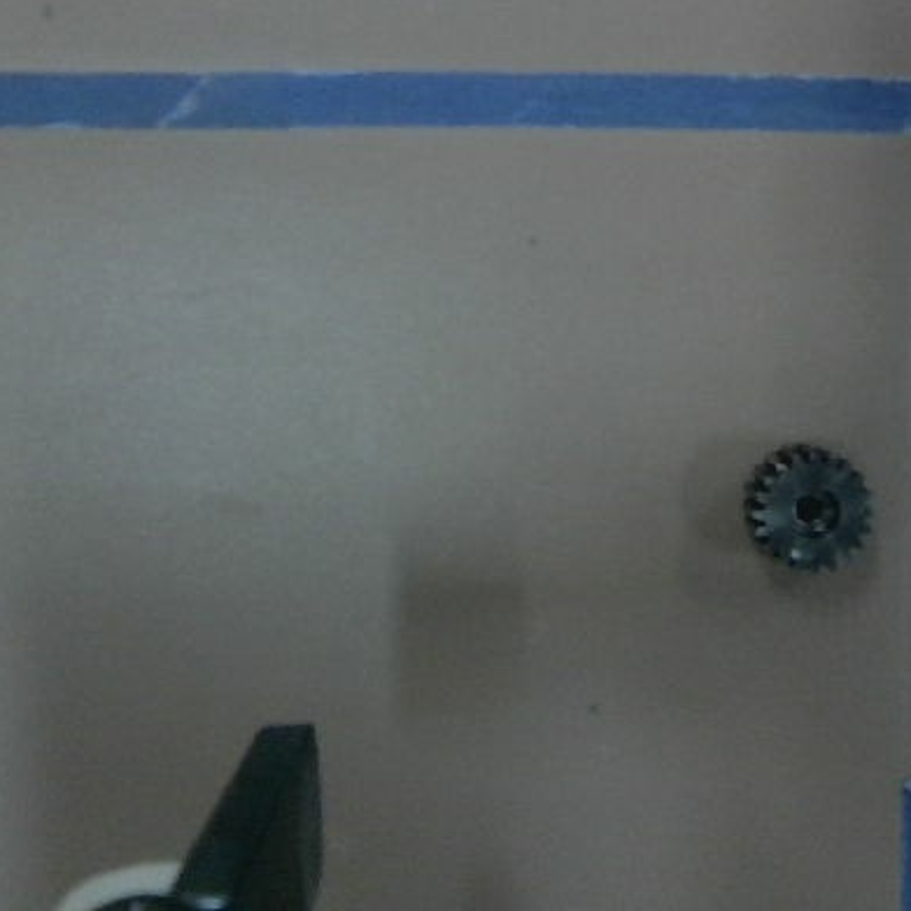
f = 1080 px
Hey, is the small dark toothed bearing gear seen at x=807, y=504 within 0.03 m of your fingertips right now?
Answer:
nope
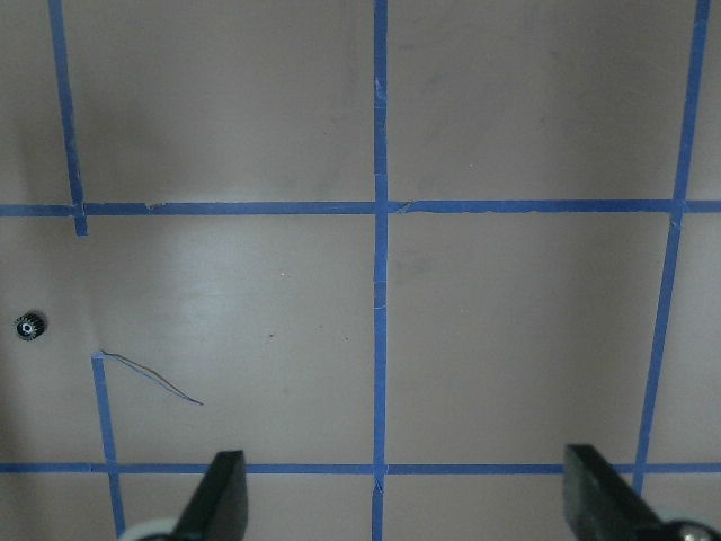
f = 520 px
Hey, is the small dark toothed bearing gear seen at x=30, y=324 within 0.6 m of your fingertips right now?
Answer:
yep
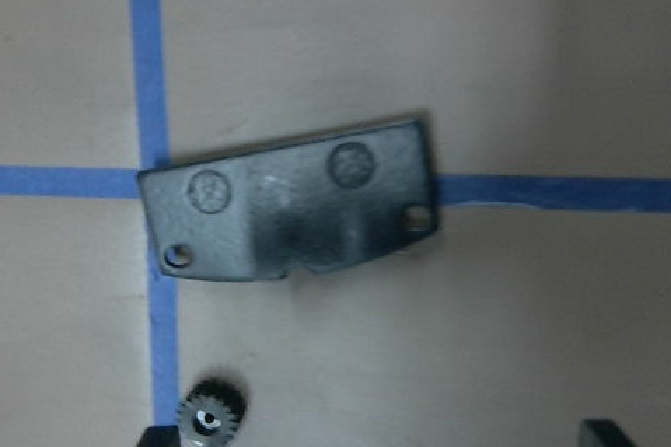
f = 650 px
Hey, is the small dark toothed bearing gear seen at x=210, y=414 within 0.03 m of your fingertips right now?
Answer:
nope
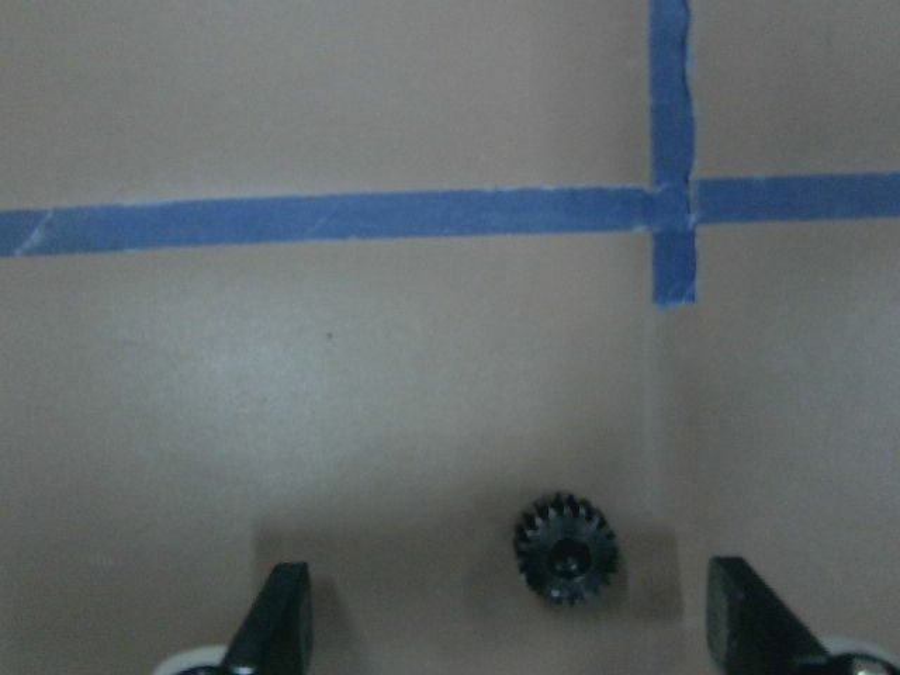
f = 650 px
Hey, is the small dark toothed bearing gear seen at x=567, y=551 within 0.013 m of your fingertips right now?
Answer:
nope
